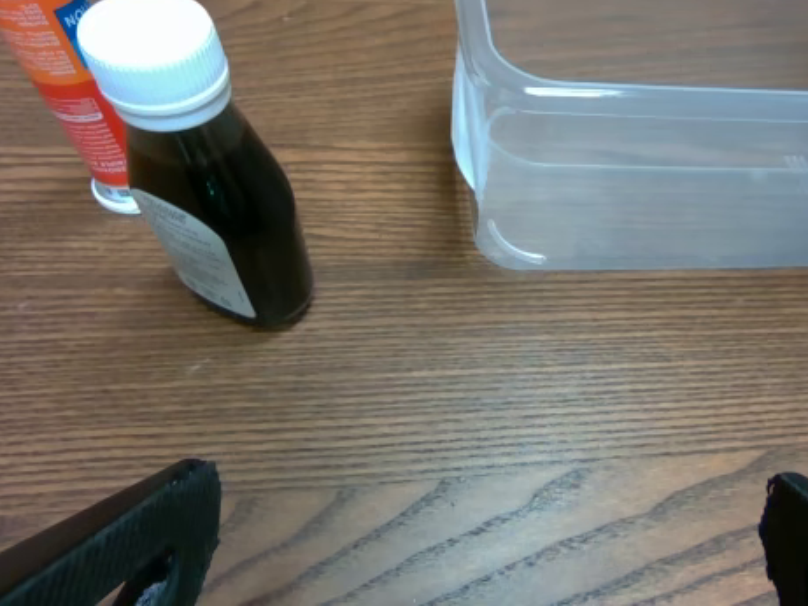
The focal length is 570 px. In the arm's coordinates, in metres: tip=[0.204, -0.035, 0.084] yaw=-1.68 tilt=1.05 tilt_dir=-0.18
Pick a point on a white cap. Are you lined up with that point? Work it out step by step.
White cap: pixel (149, 44)
Where the gripper would land if it went straight down: (449, 576)
Offset right in the picture ≈ -0.079 m
Offset up in the picture ≈ 0.093 m
Picture right, in the arm's axes = (cos(yaw), sin(yaw)) = (cos(-1.68), sin(-1.68)) = (-0.109, -0.994)
Picture up, in the arm's axes = (-sin(yaw), cos(yaw)) = (0.994, -0.109)
Move = offset right · picture right + offset up · picture up = -0.079 · (-0.109, -0.994) + 0.093 · (0.994, -0.109) = (0.101, 0.068) m
Goal = tip + move = (0.204, -0.035) + (0.101, 0.068) = (0.305, 0.033) m
Length of the move = √(0.101² + 0.068²) = 0.122 m
Lined up (within 0.02 m)? 0.122 ≥ 0.02, so no
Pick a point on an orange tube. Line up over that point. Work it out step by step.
Orange tube: pixel (37, 4)
Where the gripper would land if it went straight down: (449, 576)
Offset right in the picture ≈ -0.133 m
Offset up in the picture ≈ 0.138 m
Picture right, in the arm's axes = (cos(yaw), sin(yaw)) = (cos(-1.68), sin(-1.68)) = (-0.109, -0.994)
Picture up, in the arm's axes = (-sin(yaw), cos(yaw)) = (0.994, -0.109)
Move = offset right · picture right + offset up · picture up = -0.133 · (-0.109, -0.994) + 0.138 · (0.994, -0.109) = (0.152, 0.117) m
Goal = tip + move = (0.204, -0.035) + (0.152, 0.117) = (0.356, 0.082) m
Length of the move = √(0.152² + 0.117²) = 0.192 m
Lined up before the move (within 0.02 m)? 0.192 ≥ 0.02, so no
